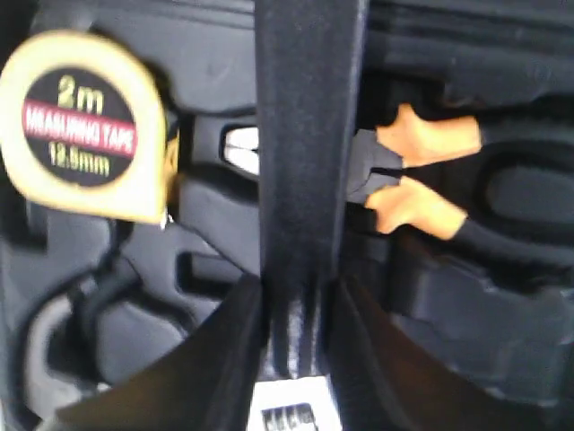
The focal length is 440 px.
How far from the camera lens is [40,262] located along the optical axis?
6.30 inches

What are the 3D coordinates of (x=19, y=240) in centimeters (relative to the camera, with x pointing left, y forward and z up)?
(9.6, 16.0, -1.6)

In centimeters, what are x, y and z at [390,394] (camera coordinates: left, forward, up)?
(-1.5, 6.3, -2.8)

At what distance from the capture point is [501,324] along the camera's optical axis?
13.3cm

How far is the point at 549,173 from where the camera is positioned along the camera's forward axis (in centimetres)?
12.6

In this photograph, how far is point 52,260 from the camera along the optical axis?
15.9 cm

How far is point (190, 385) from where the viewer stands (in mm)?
64

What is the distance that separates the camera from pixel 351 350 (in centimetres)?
7.9

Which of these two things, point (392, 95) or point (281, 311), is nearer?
point (281, 311)

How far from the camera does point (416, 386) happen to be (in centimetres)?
6.7

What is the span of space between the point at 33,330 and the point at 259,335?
4.99 inches

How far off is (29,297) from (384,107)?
144 mm

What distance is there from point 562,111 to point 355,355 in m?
0.095

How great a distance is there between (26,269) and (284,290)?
0.361ft

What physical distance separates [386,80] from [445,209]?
0.043 metres

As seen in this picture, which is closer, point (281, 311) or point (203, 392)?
point (203, 392)

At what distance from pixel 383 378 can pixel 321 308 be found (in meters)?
0.029

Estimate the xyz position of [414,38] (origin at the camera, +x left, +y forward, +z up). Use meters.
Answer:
(-0.036, 0.124, 0.044)

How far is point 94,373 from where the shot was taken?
17.2 centimetres

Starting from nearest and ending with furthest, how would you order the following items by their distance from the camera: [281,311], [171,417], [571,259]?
[171,417] < [281,311] < [571,259]

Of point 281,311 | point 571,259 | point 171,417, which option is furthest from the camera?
point 571,259

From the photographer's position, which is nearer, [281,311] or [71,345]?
[281,311]

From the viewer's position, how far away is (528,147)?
0.127 meters
